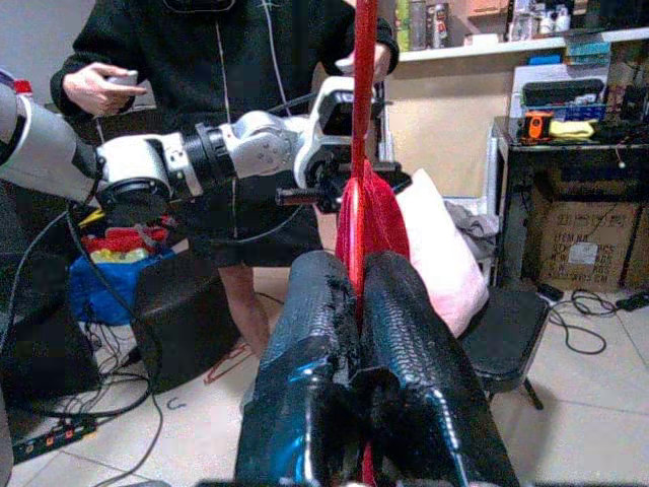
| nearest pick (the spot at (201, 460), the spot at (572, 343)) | spot at (201, 460) |
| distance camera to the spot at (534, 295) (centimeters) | 102 |
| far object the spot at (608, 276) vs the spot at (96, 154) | spot at (608, 276) |
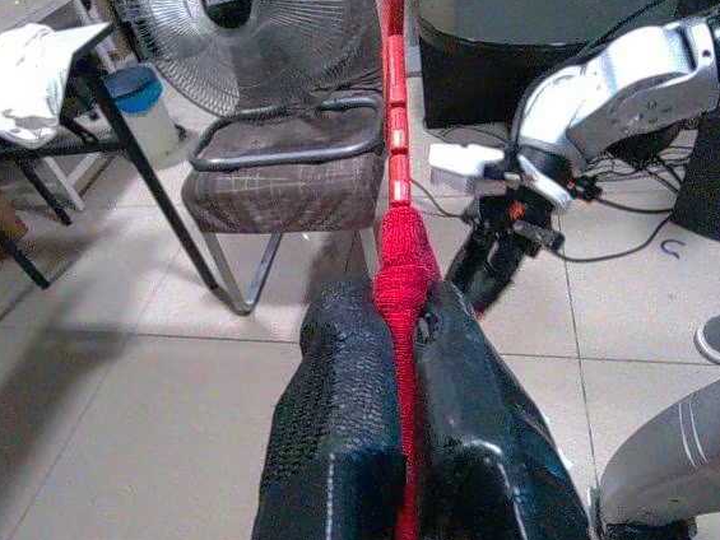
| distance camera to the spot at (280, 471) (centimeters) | 6 |
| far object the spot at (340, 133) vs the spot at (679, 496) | spot at (340, 133) |
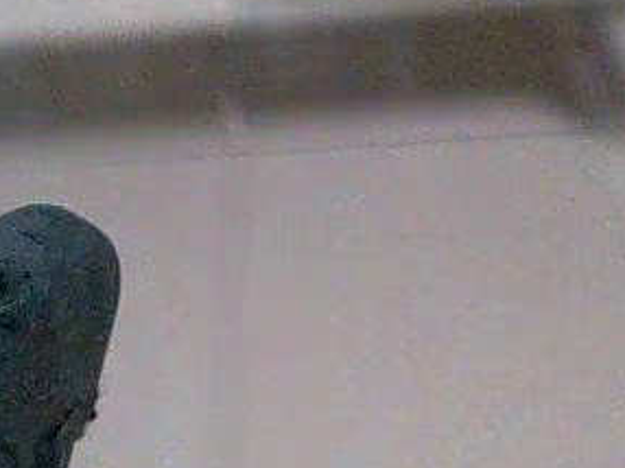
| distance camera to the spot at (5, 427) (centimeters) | 7 |
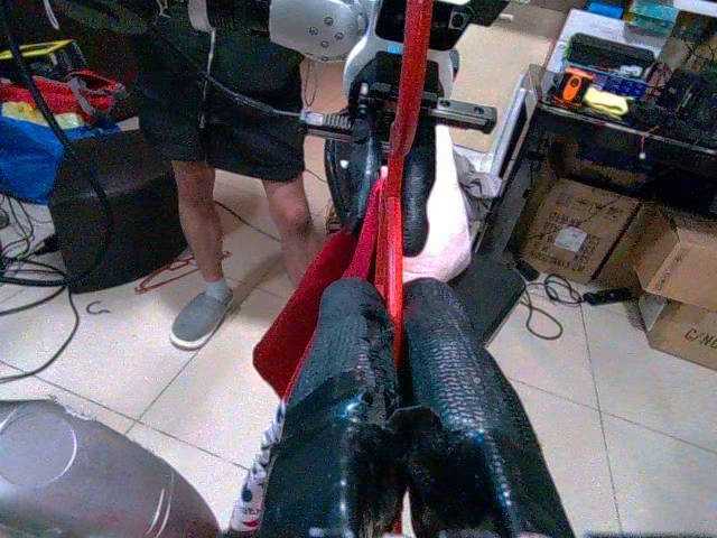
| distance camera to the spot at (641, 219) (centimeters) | 150 |
